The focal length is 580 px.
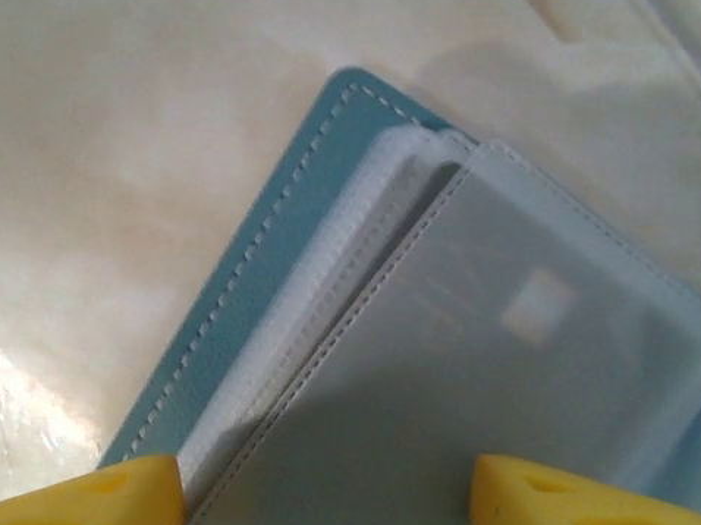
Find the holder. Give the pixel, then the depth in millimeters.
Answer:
[442, 393], 93 millimeters

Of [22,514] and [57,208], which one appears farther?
[57,208]

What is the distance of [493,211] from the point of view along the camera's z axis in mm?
91

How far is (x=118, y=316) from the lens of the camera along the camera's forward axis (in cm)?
9.9

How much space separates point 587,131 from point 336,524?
0.081 meters

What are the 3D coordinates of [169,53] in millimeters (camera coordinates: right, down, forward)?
(-31, -36, 99)

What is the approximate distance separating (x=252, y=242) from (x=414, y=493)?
50 millimetres

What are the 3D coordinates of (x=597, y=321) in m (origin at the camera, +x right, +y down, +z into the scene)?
(0.039, 0.009, 0.093)

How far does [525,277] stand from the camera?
92mm

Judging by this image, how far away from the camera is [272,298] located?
9.7 centimetres

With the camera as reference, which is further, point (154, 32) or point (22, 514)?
point (154, 32)

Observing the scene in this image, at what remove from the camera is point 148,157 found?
9.9 cm

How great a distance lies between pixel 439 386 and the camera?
0.304 ft

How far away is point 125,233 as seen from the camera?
0.099 meters

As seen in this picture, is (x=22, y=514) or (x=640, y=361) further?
(x=640, y=361)

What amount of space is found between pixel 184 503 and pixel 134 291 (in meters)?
0.037

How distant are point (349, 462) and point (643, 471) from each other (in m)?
0.049

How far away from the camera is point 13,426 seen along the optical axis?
0.321 ft
